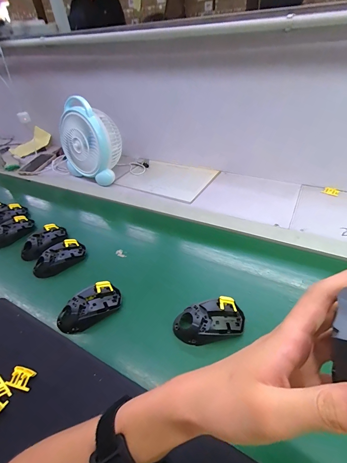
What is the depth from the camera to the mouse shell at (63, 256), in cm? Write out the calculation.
Opposite edges: (33, 273), (84, 245)
True size across the line of sight ≈ 13.2 cm
Apparent size = sqrt((84 - 33)^2 + (273 - 245)^2) = 58 px
Focal length ≈ 250 px
Depth = focal length * true size / apparent size = 250 * 13.2 / 58 = 56.9 cm
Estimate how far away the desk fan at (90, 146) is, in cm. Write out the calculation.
Opposite edges: (81, 96), (81, 177)
True size across the line of sight ≈ 27.2 cm
Apparent size = 177 - 96 = 81 px
Depth = focal length * true size / apparent size = 250 * 27.2 / 81 = 84.0 cm
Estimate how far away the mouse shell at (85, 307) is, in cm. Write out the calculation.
Opposite edges: (57, 327), (119, 289)
True size across the line of sight ≈ 13.3 cm
Apparent size = sqrt((119 - 57)^2 + (327 - 289)^2) = 73 px
Depth = focal length * true size / apparent size = 250 * 13.3 / 73 = 45.5 cm
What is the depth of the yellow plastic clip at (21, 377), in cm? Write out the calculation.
Opposite edges: (26, 367), (16, 389)
True size across the line of sight ≈ 3.7 cm
Apparent size = sqrt((26 - 16)^2 + (389 - 367)^2) = 24 px
Depth = focal length * true size / apparent size = 250 * 3.7 / 24 = 38.5 cm
